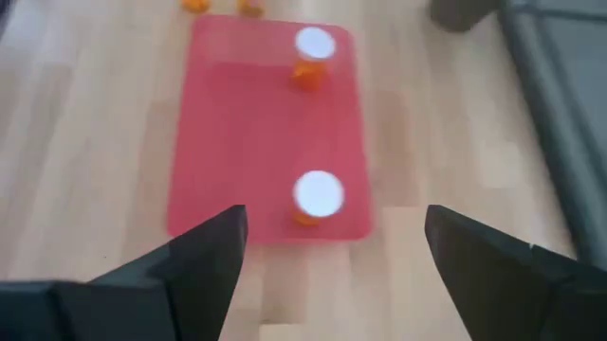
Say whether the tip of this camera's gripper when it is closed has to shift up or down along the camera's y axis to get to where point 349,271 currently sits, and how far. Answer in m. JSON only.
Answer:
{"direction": "down", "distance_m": 0.092}

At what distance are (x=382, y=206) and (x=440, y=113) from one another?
172mm

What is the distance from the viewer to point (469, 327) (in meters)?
0.079

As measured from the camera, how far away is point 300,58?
360 mm

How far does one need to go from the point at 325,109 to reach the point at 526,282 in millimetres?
356

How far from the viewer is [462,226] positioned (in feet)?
0.267

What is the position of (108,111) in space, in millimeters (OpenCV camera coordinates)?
(-224, -67, 353)

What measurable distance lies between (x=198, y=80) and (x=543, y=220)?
0.478 meters

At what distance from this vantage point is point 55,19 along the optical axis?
0.387 m

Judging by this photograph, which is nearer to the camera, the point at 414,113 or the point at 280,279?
the point at 280,279

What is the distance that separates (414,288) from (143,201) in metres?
0.308

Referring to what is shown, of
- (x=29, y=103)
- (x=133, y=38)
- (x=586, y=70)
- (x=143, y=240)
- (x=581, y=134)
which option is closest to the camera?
(x=143, y=240)

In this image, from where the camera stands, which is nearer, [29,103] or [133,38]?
[29,103]

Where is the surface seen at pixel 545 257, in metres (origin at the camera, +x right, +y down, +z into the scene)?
(0.052, 0.019, 0.065)

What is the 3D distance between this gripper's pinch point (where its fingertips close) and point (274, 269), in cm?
23.0

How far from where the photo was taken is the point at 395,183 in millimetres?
379

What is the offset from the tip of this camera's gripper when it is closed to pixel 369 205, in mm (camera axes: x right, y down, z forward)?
(64, 21, 229)

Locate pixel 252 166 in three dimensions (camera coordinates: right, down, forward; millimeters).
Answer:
(-57, -3, 357)

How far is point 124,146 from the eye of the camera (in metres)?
0.341

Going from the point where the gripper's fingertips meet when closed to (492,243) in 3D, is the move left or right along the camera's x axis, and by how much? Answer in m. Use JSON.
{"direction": "right", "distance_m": 0.034}

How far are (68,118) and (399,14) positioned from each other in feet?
1.591

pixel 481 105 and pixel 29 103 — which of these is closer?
pixel 29 103

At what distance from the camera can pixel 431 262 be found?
350mm

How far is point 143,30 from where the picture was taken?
40.2 cm

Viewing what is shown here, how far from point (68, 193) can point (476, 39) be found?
1.988ft

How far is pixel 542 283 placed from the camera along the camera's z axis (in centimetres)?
5.7

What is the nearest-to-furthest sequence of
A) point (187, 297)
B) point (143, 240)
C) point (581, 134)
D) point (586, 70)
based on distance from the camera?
point (187, 297) → point (143, 240) → point (581, 134) → point (586, 70)
